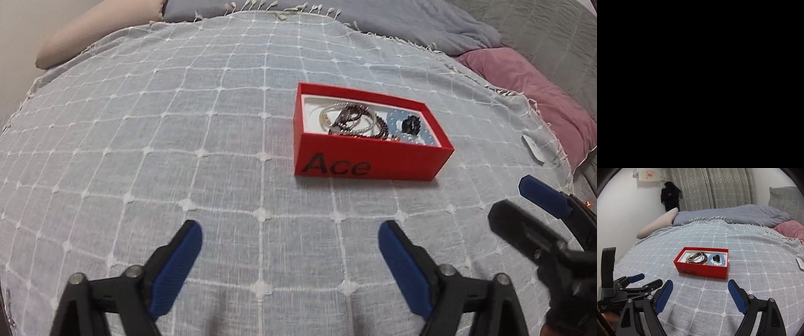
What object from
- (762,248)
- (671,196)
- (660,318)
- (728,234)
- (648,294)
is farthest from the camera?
(671,196)

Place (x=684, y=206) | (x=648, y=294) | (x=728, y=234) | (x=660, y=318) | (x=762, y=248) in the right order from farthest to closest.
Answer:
(x=684, y=206) > (x=728, y=234) > (x=762, y=248) > (x=660, y=318) > (x=648, y=294)

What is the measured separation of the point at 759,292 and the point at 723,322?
0.436 feet

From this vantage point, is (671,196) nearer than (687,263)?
No

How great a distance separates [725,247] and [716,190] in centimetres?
215.1

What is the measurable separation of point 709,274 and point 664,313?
0.189 metres

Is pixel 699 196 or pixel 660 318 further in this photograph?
pixel 699 196

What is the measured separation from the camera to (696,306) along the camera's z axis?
0.594 ft

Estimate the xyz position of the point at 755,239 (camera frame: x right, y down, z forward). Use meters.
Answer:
(0.312, -0.076, 0.378)

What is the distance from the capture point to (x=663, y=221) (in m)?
0.872

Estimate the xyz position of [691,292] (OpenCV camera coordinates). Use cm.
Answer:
(-2.7, 12.1, 22.1)

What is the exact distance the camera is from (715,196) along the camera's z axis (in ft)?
5.837

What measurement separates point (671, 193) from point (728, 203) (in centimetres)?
163.0

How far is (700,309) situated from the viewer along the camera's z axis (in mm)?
171

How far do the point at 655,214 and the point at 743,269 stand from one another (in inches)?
88.45

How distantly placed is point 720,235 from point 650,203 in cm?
205.3

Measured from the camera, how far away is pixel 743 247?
35.7 cm

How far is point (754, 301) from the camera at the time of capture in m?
0.056

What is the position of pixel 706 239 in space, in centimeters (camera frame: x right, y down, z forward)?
(3.3, -7.1, 47.3)

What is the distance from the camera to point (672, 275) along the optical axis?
291 millimetres

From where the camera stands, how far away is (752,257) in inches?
11.36

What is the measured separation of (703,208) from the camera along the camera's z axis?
6.810 feet

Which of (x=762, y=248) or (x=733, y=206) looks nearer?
(x=762, y=248)
